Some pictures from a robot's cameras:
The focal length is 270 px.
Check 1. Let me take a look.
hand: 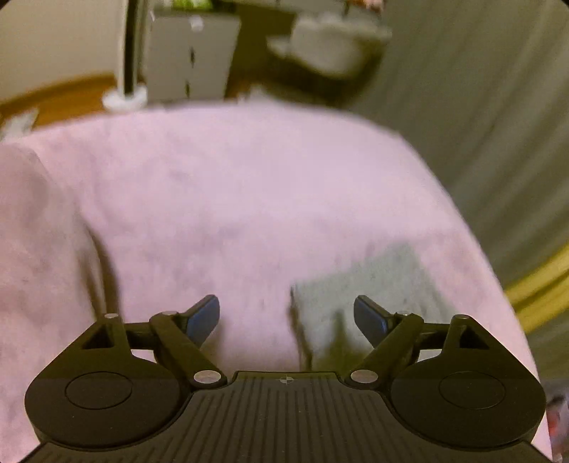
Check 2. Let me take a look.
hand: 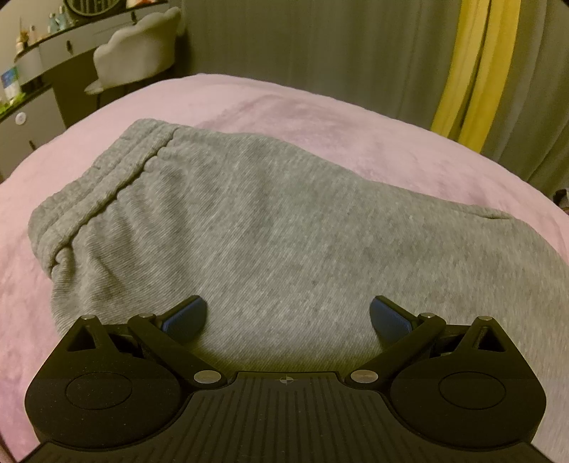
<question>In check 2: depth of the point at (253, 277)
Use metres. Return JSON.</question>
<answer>{"estimate_m": 0.15}</answer>
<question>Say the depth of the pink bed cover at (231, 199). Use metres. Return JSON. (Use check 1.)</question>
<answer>{"estimate_m": 0.29}</answer>
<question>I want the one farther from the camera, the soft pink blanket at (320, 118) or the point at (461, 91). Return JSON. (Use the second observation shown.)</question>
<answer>{"estimate": "point at (461, 91)"}</answer>
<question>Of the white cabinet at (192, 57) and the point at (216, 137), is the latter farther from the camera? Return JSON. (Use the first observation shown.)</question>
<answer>{"estimate": false}</answer>
